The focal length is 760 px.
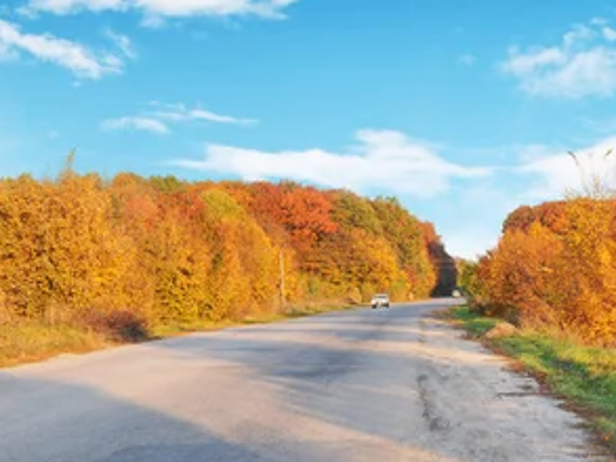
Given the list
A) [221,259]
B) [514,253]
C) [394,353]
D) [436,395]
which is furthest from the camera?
[221,259]

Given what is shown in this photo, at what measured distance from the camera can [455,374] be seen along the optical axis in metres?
15.2

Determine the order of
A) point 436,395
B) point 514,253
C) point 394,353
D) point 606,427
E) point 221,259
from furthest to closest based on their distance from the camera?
point 221,259 → point 514,253 → point 394,353 → point 436,395 → point 606,427

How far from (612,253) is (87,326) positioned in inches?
660

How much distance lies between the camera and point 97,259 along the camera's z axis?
2709cm

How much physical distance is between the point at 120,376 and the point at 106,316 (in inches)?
522

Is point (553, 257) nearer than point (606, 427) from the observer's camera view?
No

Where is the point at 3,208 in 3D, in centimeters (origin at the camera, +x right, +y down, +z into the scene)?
(-1023, -71, 2637)

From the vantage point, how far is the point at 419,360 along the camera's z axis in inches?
717

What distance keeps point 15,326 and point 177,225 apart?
744 inches

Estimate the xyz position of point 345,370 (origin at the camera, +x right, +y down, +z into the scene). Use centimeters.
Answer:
(80, 293, 1575)

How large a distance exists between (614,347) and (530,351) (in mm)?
2134

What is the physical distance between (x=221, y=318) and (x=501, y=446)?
37.2 meters

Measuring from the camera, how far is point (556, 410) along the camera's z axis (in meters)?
10.9

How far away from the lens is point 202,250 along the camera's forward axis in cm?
4136

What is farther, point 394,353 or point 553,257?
point 553,257

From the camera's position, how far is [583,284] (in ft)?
66.7

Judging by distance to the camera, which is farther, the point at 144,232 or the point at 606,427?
the point at 144,232

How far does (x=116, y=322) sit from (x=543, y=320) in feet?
49.7

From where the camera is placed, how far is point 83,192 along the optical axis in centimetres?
2713

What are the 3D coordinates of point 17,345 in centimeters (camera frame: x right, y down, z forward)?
(-737, 295, 1980)

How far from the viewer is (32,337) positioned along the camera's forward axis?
21.2 metres

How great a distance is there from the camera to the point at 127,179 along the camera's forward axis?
2653 inches
